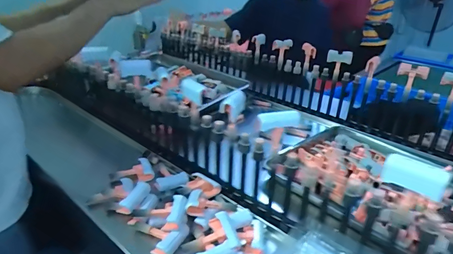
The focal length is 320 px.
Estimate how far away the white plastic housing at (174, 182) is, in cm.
79.7
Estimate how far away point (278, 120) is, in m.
0.567
